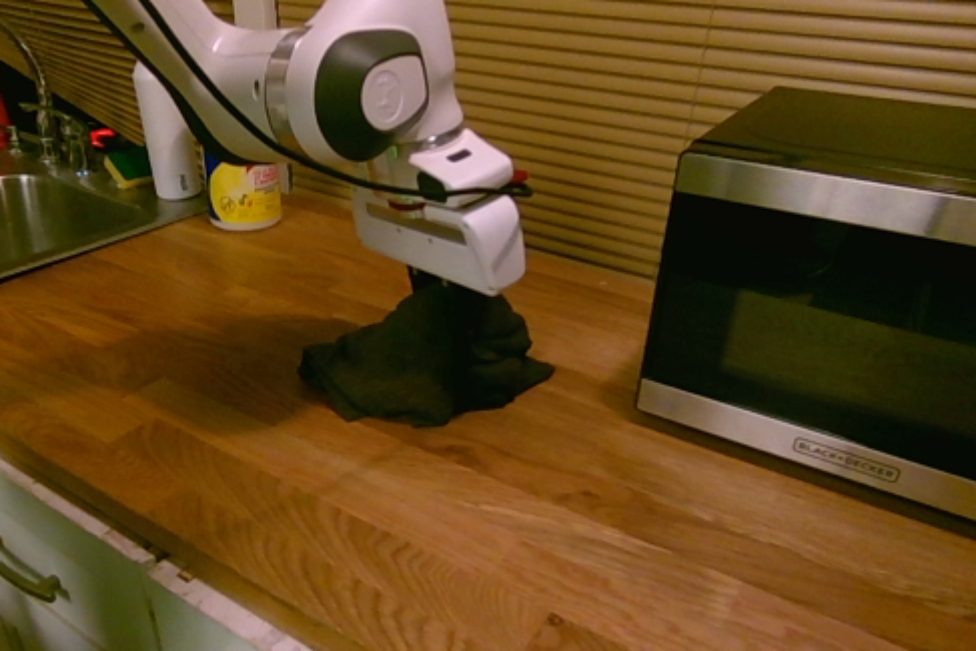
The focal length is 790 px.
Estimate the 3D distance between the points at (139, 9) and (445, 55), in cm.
21.9
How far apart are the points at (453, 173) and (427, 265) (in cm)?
10.9
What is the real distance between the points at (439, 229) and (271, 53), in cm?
19.4
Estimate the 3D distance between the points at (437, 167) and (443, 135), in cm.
3.0
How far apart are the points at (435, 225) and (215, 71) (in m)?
0.207
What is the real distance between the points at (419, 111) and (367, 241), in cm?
20.9
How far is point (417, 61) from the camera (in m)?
0.553
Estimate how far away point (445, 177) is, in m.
0.596
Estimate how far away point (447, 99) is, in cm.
61.2
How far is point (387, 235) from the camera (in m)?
0.722
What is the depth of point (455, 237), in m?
0.641
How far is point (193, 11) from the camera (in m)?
0.550
